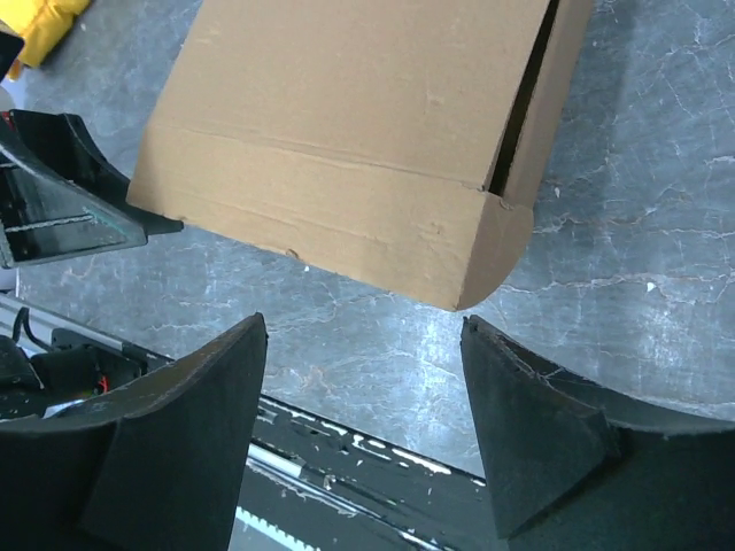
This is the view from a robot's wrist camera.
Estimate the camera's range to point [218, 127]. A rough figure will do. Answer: 29 cm
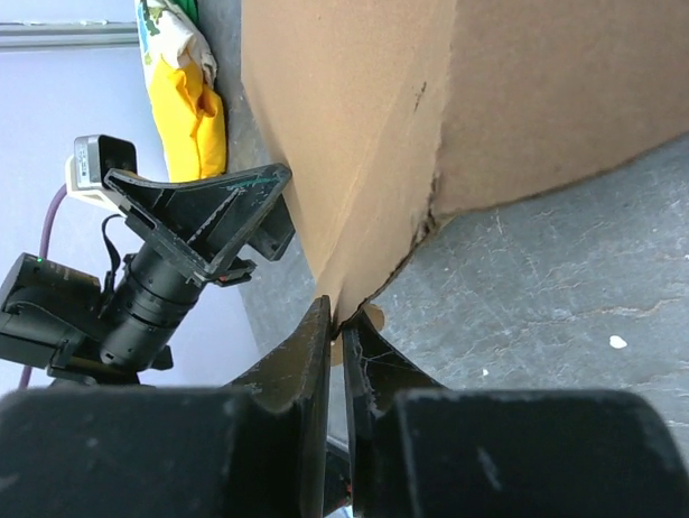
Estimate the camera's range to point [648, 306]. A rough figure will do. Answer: 19 cm
